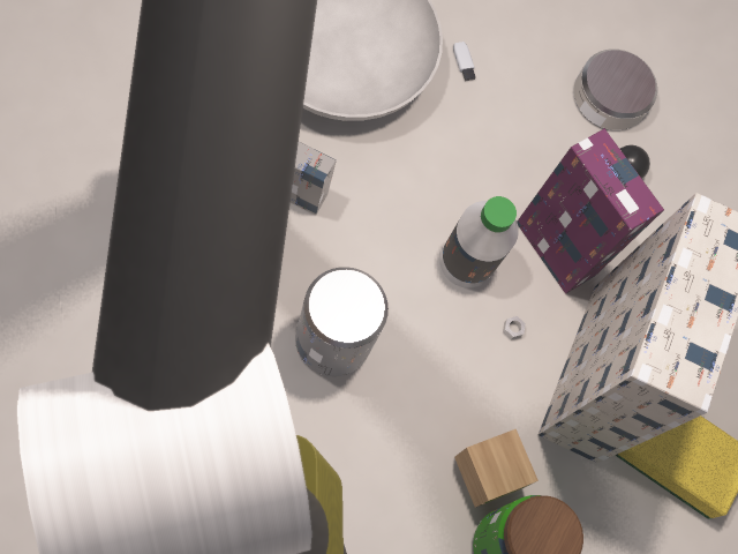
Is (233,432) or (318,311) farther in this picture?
(318,311)

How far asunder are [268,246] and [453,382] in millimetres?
687

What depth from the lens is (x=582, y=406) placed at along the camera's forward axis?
0.861m

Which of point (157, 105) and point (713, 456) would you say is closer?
point (157, 105)

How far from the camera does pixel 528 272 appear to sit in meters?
1.037

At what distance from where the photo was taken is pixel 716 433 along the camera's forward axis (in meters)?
0.971

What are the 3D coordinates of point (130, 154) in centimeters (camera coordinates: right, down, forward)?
(-7.3, -3.8, 31.4)

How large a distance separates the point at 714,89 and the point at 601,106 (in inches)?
6.36

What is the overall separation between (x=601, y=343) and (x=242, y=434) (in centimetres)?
64.5

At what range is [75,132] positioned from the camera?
1018mm

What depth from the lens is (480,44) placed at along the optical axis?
112.1 cm

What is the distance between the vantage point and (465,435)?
97.1 cm

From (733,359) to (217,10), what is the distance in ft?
2.822

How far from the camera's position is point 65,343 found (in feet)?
3.103

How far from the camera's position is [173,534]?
0.981ft

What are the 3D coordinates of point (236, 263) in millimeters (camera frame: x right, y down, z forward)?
(-40, -4, 309)

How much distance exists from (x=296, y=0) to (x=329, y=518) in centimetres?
24.9

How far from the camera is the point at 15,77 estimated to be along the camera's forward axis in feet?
3.373

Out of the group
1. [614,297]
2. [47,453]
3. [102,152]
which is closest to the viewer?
[47,453]

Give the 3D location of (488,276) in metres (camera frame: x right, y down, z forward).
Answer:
(0.118, -0.001, 1.002)

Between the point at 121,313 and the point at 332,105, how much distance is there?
2.535 feet

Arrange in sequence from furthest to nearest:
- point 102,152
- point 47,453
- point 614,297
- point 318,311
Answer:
point 102,152
point 614,297
point 318,311
point 47,453
